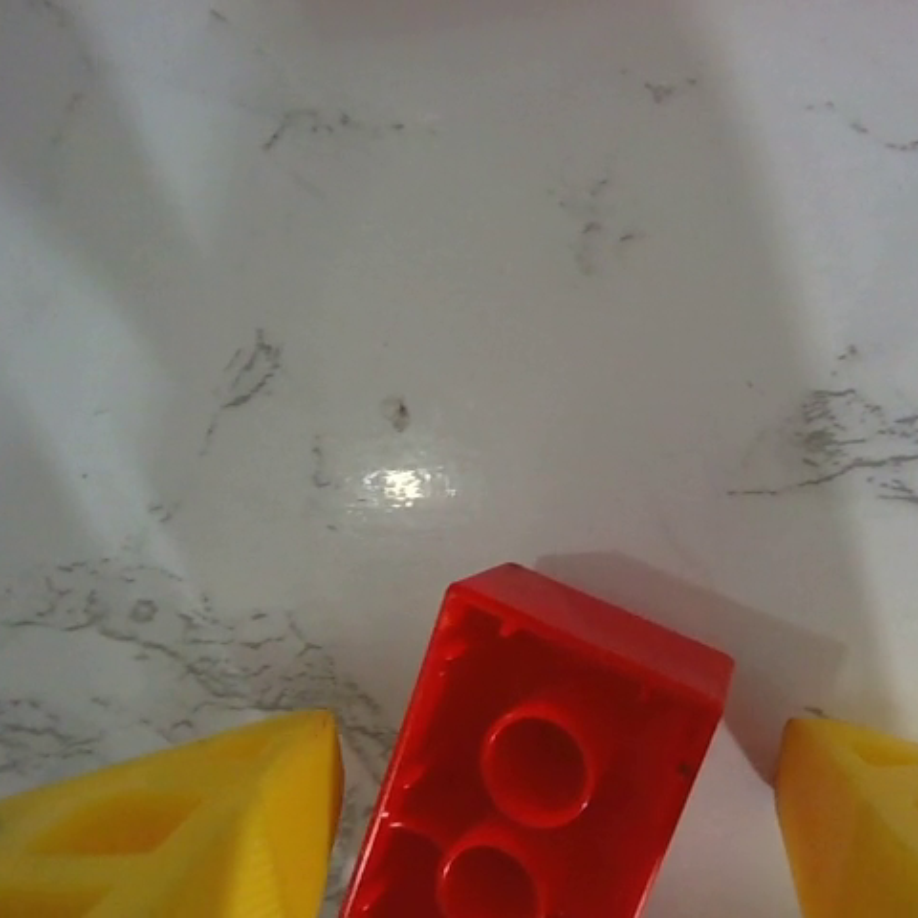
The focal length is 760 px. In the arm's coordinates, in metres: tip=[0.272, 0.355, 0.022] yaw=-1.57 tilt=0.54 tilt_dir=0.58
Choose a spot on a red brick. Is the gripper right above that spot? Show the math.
Red brick: at (542, 762)
Spot straight below the gripper: (561, 755)
Gap right in the image ~ 0.002 m
Gap up in the image ~ 0.003 m
Image right, in the arm's axes = (cos(yaw), sin(yaw)) = (cos(-1.57), sin(-1.57)) = (0.001, -1.000)
Image up, in the arm's axes = (-sin(yaw), cos(yaw)) = (1.000, 0.001)
Move = gap right * image right + gap up * image up = 0.002 * (0.001, -1.000) + 0.003 * (1.000, 0.001) = (0.003, -0.002) m
New position = tip + move = (0.272, 0.355) + (0.003, -0.002) = (0.275, 0.353) m
Distance to move = sqrt(0.003**2 + (-0.002)**2) = 0.004 m
Lined up (within 0.02 m)? 0.004 < 0.02, so yes
